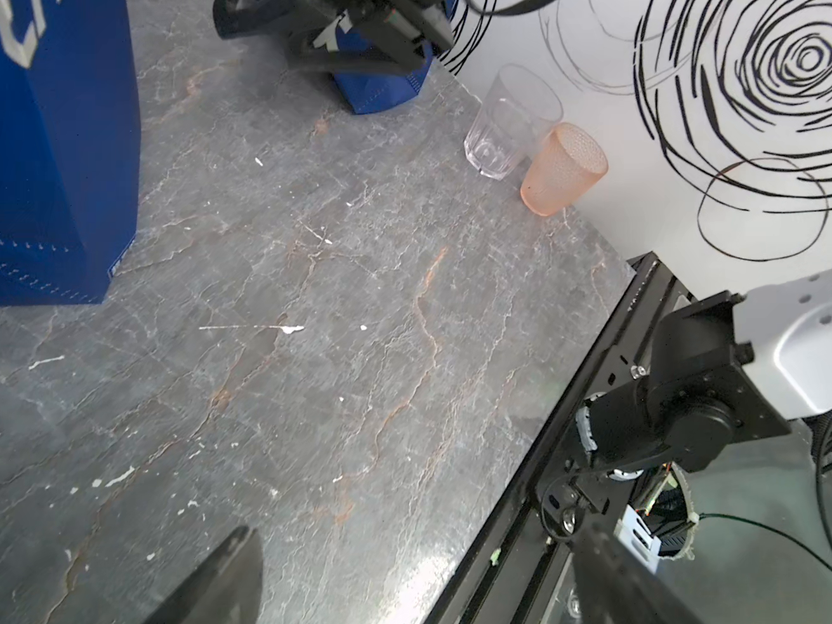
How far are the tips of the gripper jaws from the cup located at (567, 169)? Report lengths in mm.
Something like 433 millimetres.
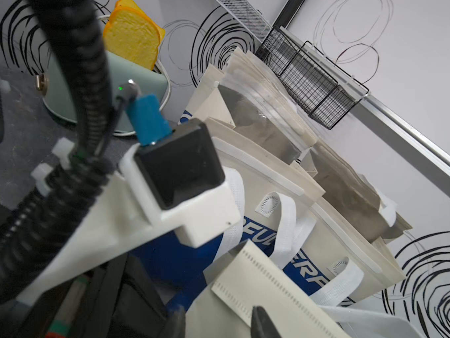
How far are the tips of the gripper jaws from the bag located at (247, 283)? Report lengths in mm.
Something like 38 millimetres.
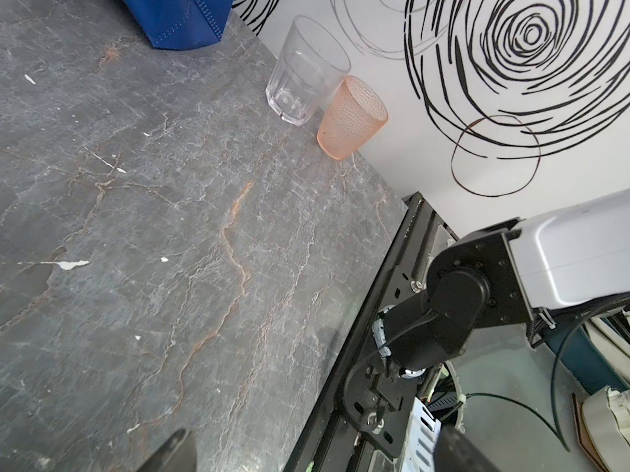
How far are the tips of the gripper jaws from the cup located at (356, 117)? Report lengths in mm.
Something like 372 millimetres.
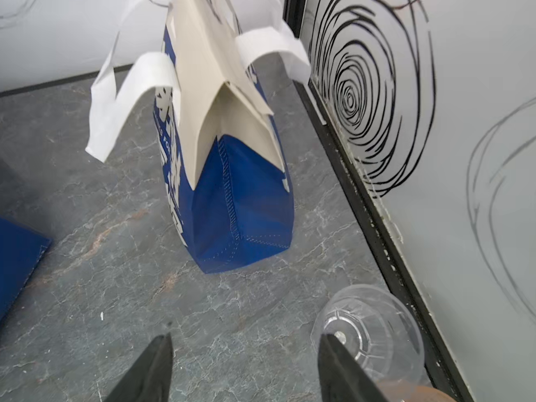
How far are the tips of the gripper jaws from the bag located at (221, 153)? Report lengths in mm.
Something like 145 millimetres.
